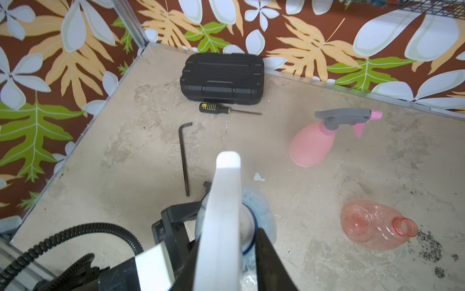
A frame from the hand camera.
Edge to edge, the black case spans 5.5 in.
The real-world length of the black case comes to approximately 9.5 in.
